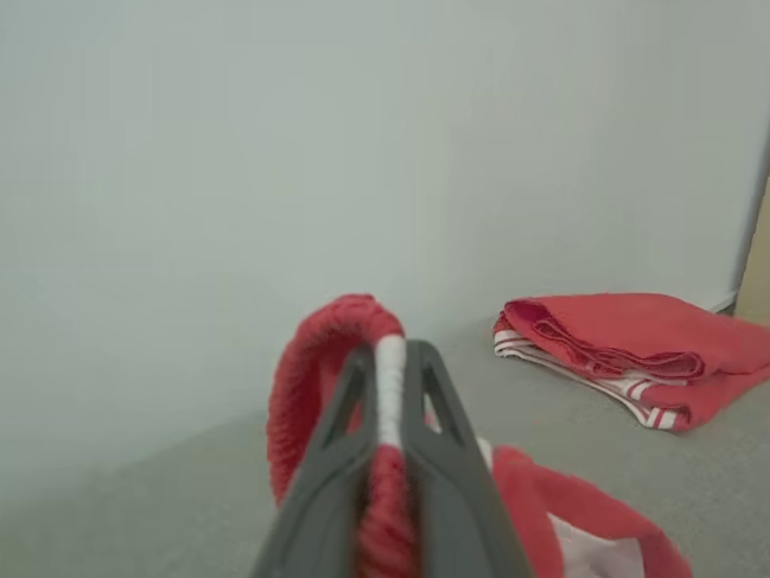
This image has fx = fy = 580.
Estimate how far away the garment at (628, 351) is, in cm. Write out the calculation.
Real span ≈ 19.7 cm
Endpoints: (502, 311), (747, 390)
Span in pixels = √((747 - 502)² + (390 - 311)²) = 257 px
Distance from the camera = focal length × real span / span in pixels = 580 × 19.7 / 257 = 44.5 cm
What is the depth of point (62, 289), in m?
0.465
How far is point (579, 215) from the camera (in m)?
0.838
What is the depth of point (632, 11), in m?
0.768
